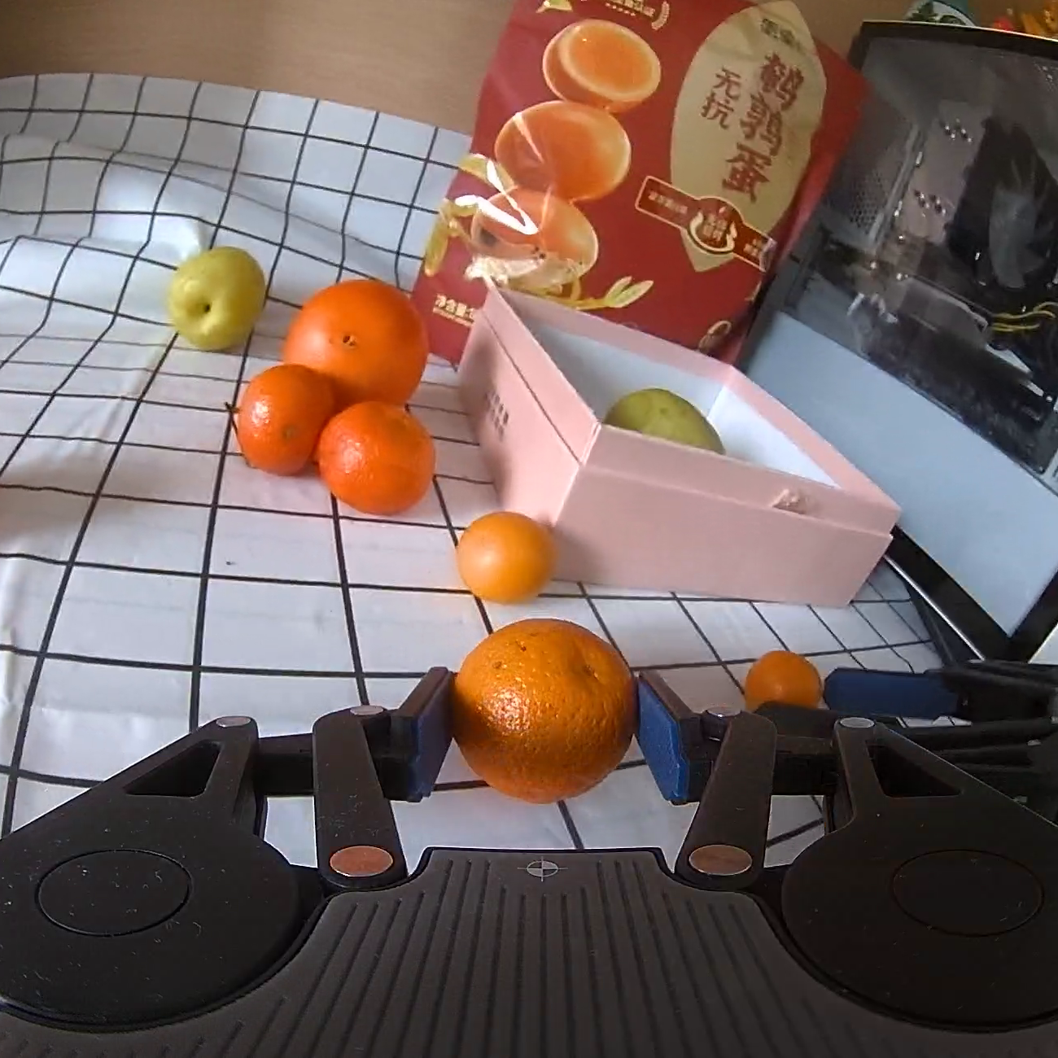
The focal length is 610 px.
the orange at (544, 703), width
(a) 41 mm
(b) 67 mm
(c) 25 mm
(d) 15 mm
Answer: a
How far is the pink box at (775, 519) to the red snack bag at (653, 148)?
(a) 264 mm
(b) 168 mm
(c) 414 mm
(d) 107 mm
Answer: a
Could you work out the distance between the orange at (544, 703) and the green fruit at (657, 413)?
(a) 120 mm
(b) 37 mm
(c) 67 mm
(d) 215 mm
Answer: d
The red snack bag is how far from the camera?
(a) 1538 mm
(b) 337 mm
(c) 720 mm
(d) 158 mm
Answer: b
